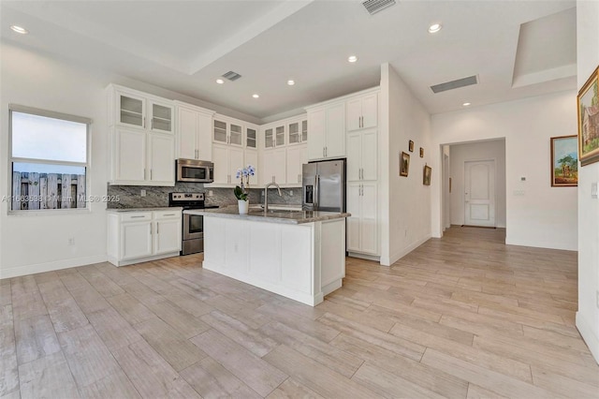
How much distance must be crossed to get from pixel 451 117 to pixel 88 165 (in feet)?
24.4

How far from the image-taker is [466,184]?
8.39 m

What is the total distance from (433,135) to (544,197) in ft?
8.31

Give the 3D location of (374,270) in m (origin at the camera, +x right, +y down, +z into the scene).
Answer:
(1.10, 1.03, 3.59)

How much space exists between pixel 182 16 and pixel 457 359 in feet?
14.1

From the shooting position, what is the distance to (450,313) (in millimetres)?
2283

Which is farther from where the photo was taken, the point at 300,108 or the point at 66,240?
the point at 300,108

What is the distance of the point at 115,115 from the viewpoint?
3.88 metres

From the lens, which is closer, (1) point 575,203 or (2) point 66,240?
(2) point 66,240

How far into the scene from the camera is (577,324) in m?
2.01

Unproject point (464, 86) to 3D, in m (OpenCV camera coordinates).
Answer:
(3.05, -2.08, 4.55)

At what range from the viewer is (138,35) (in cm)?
333

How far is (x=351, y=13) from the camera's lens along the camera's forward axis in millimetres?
2652

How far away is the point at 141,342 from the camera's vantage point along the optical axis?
183cm

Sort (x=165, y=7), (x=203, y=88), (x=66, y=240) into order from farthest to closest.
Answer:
(x=203, y=88)
(x=66, y=240)
(x=165, y=7)

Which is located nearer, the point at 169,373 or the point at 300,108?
the point at 169,373

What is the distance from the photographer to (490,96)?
507 centimetres

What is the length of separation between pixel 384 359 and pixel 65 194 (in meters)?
4.76

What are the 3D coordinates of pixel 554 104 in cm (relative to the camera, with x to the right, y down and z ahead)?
(502, -187, 486)

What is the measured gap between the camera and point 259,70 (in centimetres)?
395

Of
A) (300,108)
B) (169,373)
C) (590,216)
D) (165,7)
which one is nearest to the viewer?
(169,373)

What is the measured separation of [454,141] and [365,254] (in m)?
3.93

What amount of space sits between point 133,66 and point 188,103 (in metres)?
1.12
